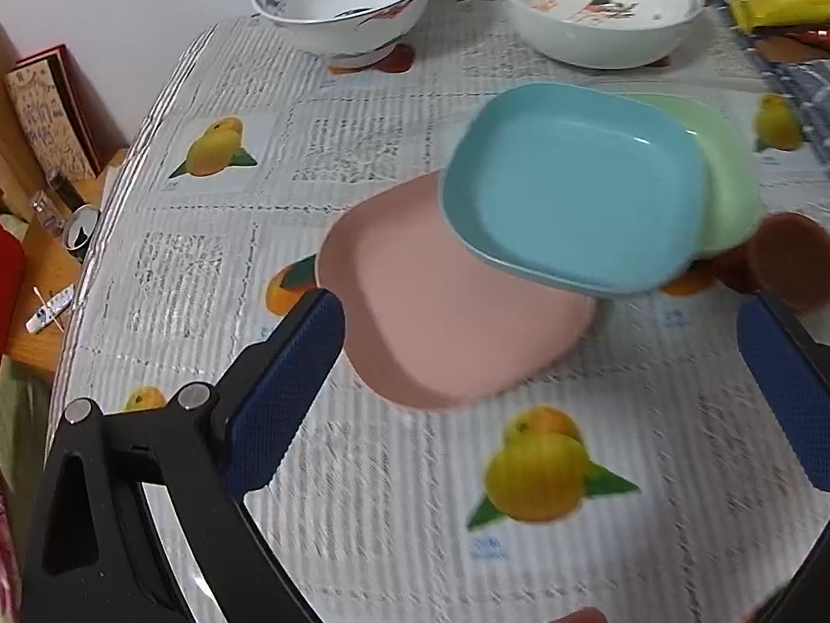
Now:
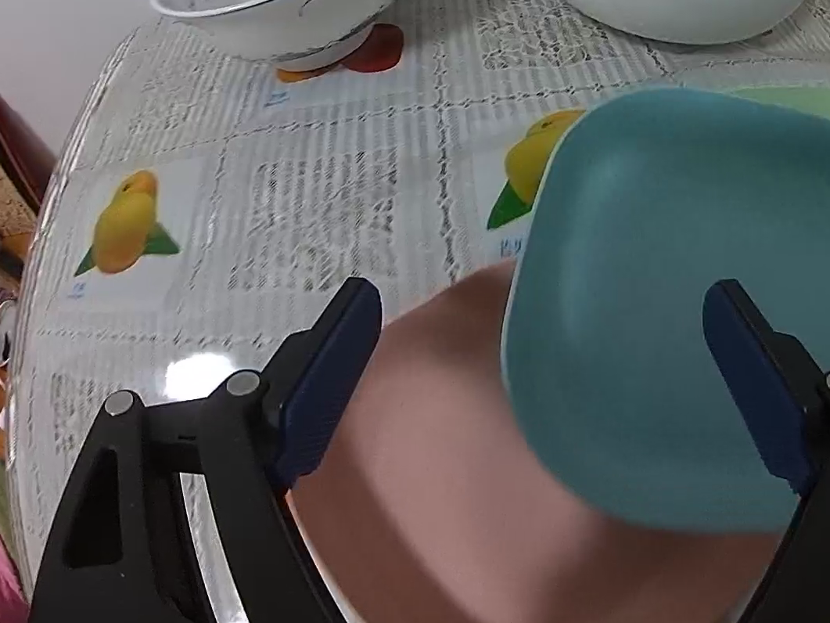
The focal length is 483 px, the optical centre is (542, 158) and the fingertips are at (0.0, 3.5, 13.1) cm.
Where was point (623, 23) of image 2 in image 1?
[553, 54]
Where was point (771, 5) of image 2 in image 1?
[652, 42]
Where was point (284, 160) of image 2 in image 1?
[332, 118]
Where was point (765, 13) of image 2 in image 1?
[649, 48]
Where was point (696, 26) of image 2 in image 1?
[600, 57]
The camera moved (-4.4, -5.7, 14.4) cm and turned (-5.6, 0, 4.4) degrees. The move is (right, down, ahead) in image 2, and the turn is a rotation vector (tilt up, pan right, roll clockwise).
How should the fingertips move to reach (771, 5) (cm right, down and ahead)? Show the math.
Match in image 1: (652, 42)
Lens distortion: too large to triangulate
Depth by eye ≈ 22.6 cm
Right of the camera ≈ 12.1 cm
Down from the camera ≈ -8.1 cm
Offset = (right, down, depth) − fingertips = (12.1, -8.1, 22.6) − (0.0, 3.5, 13.1) = (12.1, -11.6, 9.5) cm
Between the fingers? no
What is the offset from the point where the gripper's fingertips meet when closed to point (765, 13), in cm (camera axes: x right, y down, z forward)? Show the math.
Match in image 1: (649, 48)
Lens distortion: too large to triangulate
Depth by eye ≈ 23.4 cm
Right of the camera ≈ 12.1 cm
Down from the camera ≈ -7.9 cm
Offset = (right, down, depth) − fingertips = (12.1, -7.9, 23.4) − (0.0, 3.5, 13.1) = (12.1, -11.4, 10.3) cm
Between the fingers? no
